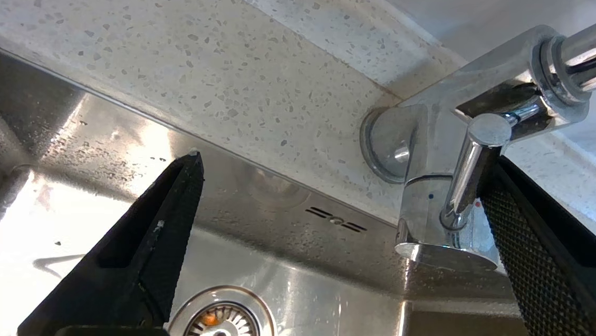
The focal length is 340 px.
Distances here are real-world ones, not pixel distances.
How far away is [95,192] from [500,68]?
35.7cm

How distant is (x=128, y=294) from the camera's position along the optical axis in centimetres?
6.8

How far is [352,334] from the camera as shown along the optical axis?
43.9cm

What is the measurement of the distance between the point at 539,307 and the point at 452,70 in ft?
0.602

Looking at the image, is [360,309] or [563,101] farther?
[360,309]

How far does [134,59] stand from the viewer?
179 millimetres

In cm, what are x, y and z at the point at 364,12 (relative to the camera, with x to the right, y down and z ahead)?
(4.0, -9.4, 20.9)

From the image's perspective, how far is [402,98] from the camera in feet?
0.830

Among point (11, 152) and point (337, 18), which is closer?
point (337, 18)

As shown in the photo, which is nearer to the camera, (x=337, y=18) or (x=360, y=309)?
(x=337, y=18)

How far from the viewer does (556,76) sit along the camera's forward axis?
130 millimetres

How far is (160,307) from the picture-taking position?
0.081 m

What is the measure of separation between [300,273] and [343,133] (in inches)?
9.92

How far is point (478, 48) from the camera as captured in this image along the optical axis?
21.7 cm

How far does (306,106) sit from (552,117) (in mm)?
128

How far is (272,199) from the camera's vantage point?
24.5 centimetres

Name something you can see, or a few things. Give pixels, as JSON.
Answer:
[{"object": "small side lever", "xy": [470, 178]}]

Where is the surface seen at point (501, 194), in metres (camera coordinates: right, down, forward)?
(0.057, 0.008, 0.094)
